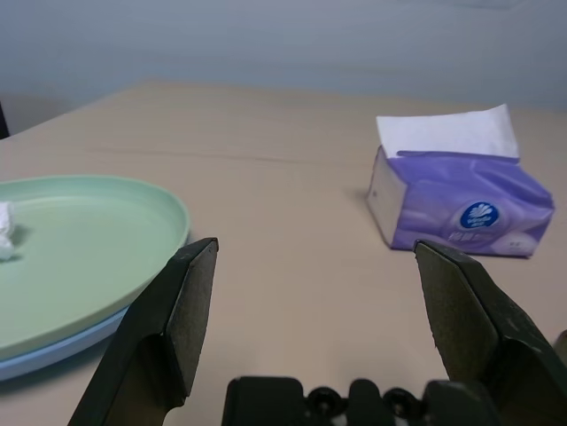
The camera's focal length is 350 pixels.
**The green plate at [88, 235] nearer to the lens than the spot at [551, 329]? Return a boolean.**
False

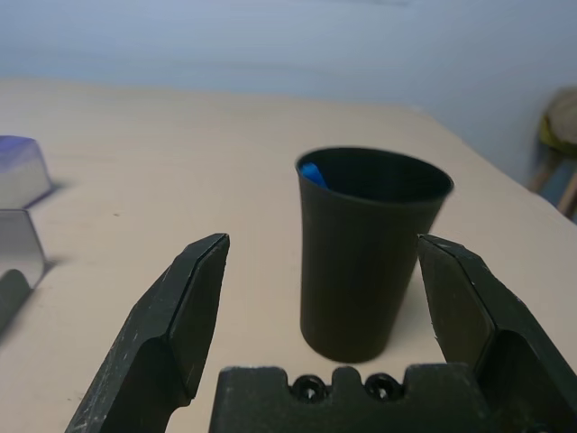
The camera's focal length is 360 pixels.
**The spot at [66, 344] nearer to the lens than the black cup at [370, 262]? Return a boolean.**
False

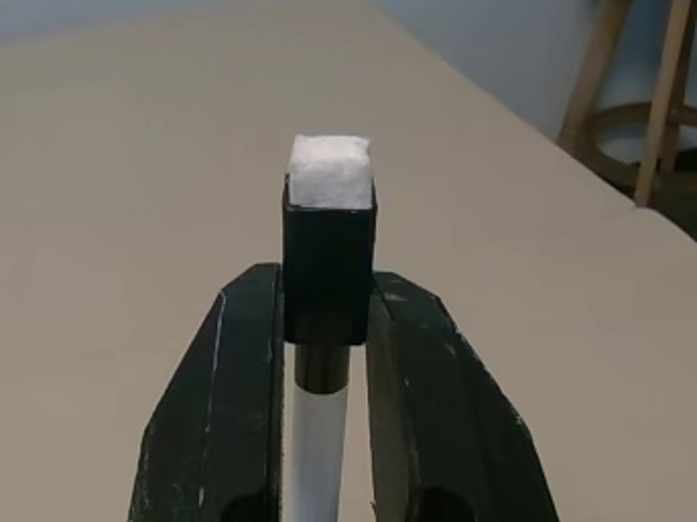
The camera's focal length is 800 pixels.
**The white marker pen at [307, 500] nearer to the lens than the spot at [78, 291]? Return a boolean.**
True

